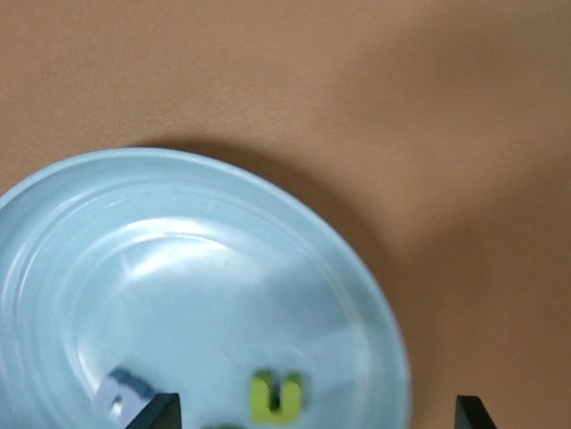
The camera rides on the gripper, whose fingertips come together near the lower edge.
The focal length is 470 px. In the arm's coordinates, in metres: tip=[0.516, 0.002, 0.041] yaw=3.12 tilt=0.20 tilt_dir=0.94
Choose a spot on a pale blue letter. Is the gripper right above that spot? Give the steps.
Pale blue letter: pixel (122, 392)
Going straight down, the gripper lands at: (334, 361)
Error right in the picture ≈ -0.100 m
Error up in the picture ≈ -0.017 m
Picture right, in the arm's axes = (cos(yaw), sin(yaw)) = (cos(3.12), sin(3.12)) = (-1.000, 0.022)
Picture up, in the arm's axes = (-sin(yaw), cos(yaw)) = (-0.022, -1.000)
Move = error right × picture right + error up × picture up = -0.100 × (-1.000, 0.022) + (-0.017) × (-0.022, -1.000) = (0.100, 0.015) m
Goal = tip + move = (0.516, 0.002) + (0.100, 0.015) = (0.616, 0.017) m
Length of the move = √(0.100² + 0.015²) = 0.101 m
Lined up (within 0.02 m)? 0.101 ≥ 0.02, so no
